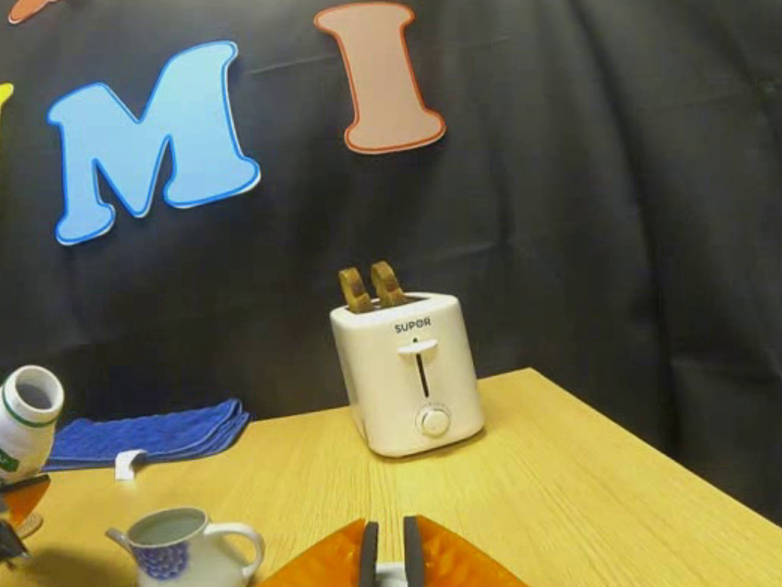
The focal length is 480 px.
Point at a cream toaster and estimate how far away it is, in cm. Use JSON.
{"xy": [408, 370], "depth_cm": 43.3}
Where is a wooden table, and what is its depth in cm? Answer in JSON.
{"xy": [643, 560], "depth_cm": 20.7}
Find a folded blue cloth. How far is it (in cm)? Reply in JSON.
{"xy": [149, 433], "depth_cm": 57.5}
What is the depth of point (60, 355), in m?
0.64
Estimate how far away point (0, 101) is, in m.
0.59
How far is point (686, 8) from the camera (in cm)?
42.5
